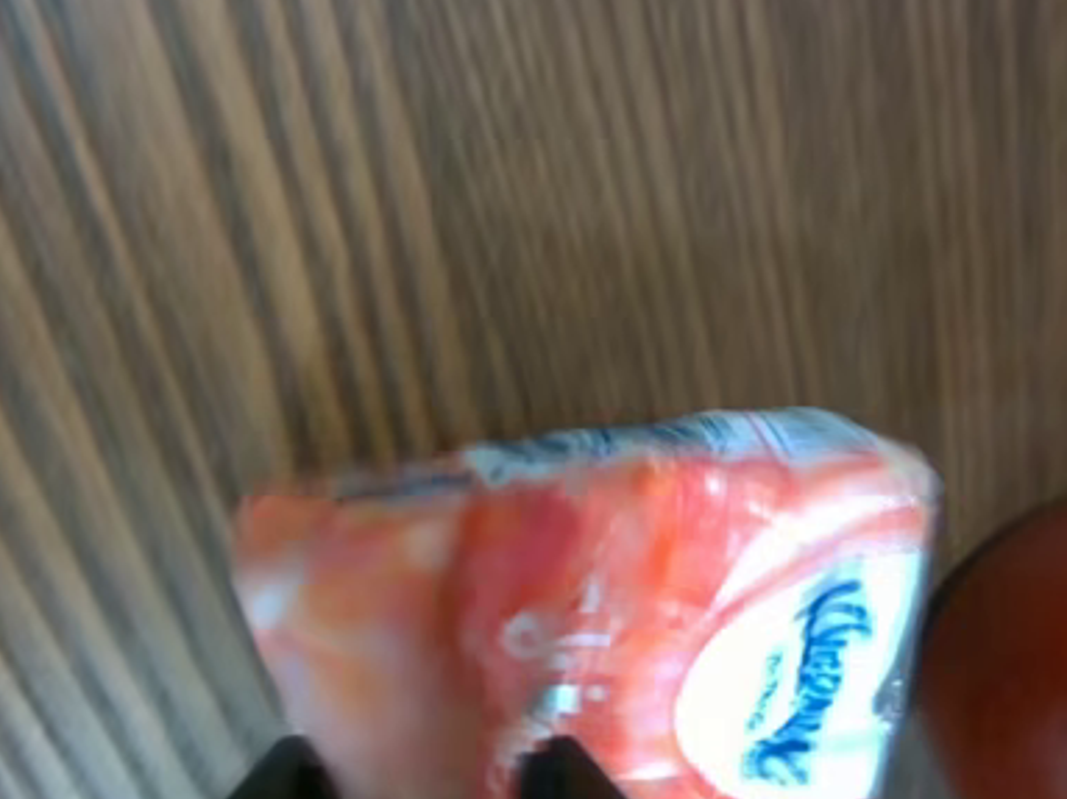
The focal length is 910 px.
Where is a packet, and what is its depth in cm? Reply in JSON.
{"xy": [633, 588], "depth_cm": 9.0}
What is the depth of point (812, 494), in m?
0.091
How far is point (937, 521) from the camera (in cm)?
12.3
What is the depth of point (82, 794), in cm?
13.2
